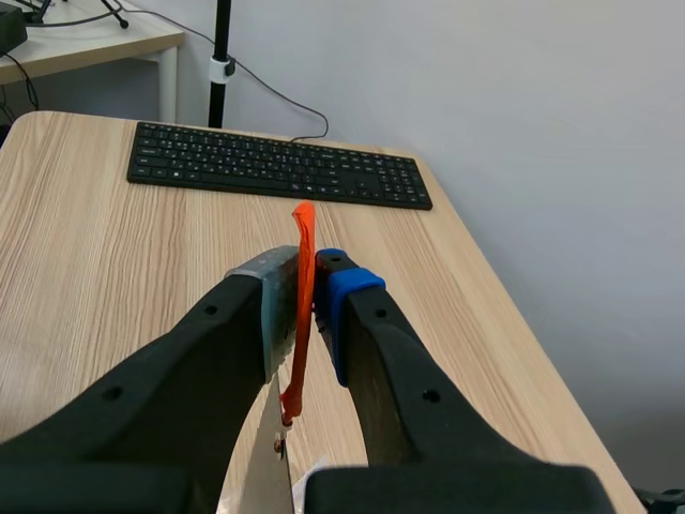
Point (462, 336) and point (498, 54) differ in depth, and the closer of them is point (462, 336).
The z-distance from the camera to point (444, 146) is 70.8 centimeters.
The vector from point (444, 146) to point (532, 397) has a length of 43.2 centimeters.
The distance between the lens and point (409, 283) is 50.6 centimeters.
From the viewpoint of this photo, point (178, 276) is 42.0 centimeters away.
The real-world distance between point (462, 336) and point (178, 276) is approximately 31.1 centimeters.
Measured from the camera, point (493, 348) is 47.0 centimeters away.
